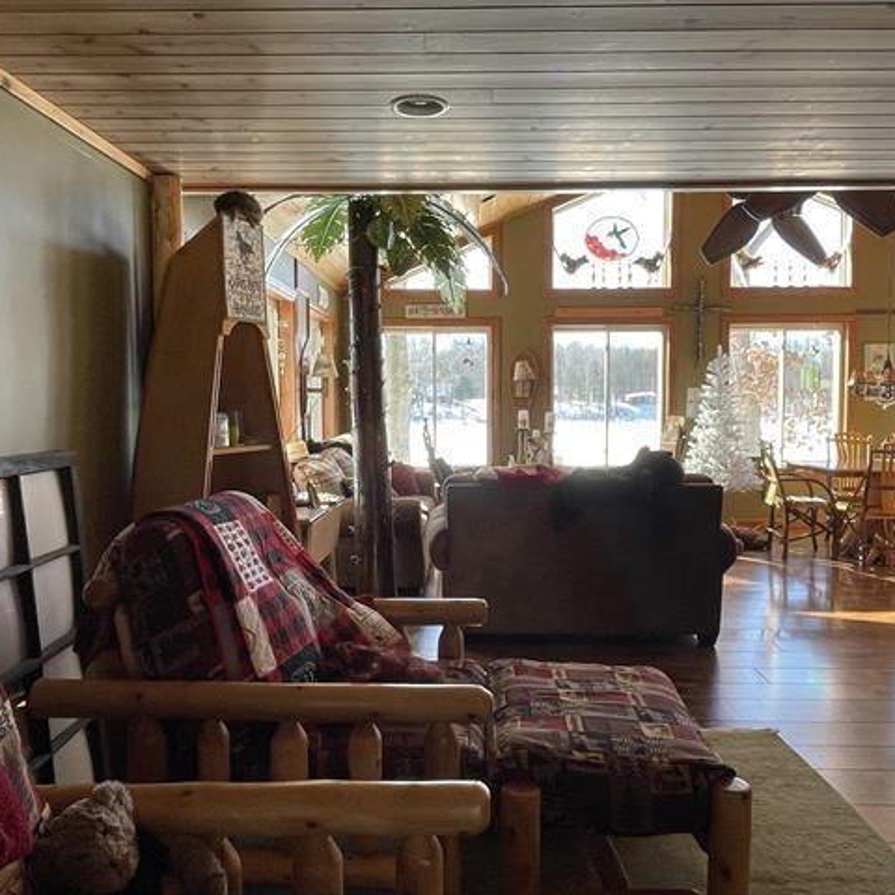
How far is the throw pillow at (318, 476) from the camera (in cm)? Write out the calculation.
Opposite edges: (292, 476), (345, 477)
Real size ≈ 34.2 cm
Size in pixels = √((345 − 292)² + (477 − 476)²) = 53 px
Focal length ≈ 840 px
Depth = focal length × real size ÷ size in pixels = 840 × 34.2 ÷ 53 = 542.0 cm
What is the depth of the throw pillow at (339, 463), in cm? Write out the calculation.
Opposite edges: (324, 449), (354, 480)
Real size ≈ 32.5 cm
Size in pixels = √((354 − 324)² + (480 − 449)²) = 43 px
Depth = focal length × real size ÷ size in pixels = 840 × 32.5 ÷ 43 = 634.9 cm
